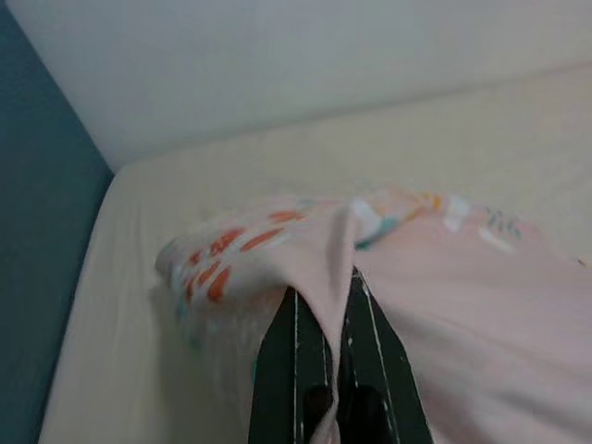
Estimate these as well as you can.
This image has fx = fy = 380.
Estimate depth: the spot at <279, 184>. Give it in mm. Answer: 760
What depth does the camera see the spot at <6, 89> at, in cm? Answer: 54.5
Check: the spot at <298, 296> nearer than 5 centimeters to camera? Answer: No.
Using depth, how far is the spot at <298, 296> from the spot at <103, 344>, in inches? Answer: 21.4
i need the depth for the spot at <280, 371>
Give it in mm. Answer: 69
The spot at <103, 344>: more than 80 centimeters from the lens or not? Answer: No.
